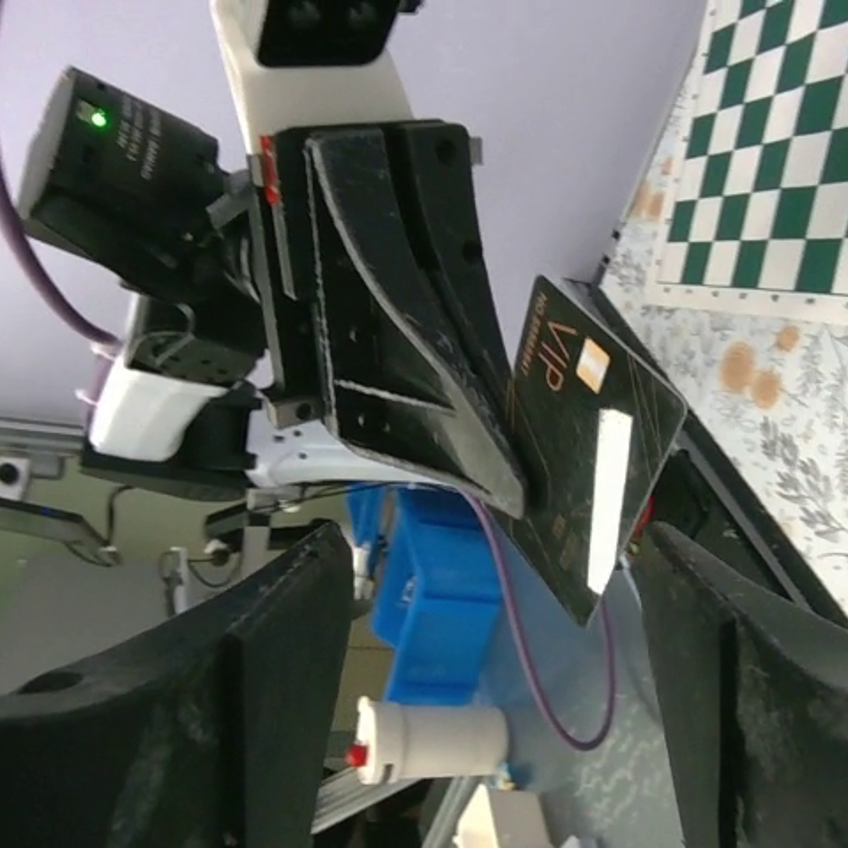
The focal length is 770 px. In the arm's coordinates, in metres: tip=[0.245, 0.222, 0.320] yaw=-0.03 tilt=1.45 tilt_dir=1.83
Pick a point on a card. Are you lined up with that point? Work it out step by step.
Card: at (589, 442)
Where the gripper would land if lowered straight down: right of the image
Error right in the image ≈ -0.019 m
Error up in the image ≈ 0.028 m
Image right, in the arm's axes = (cos(yaw), sin(yaw)) = (cos(-0.03), sin(-0.03)) = (1.000, -0.030)
Image up, in the arm's axes = (-sin(yaw), cos(yaw)) = (0.030, 1.000)
Move = error right × image right + error up × image up = -0.019 × (1.000, -0.030) + 0.028 × (0.030, 1.000) = (-0.018, 0.029) m
Target = tip + move = (0.245, 0.222) + (-0.018, 0.029) = (0.227, 0.251) m
Length of the move = √((-0.018)² + 0.029²) = 0.034 m
Lined up (within 0.02 m)? 0.034 ≥ 0.02, so no
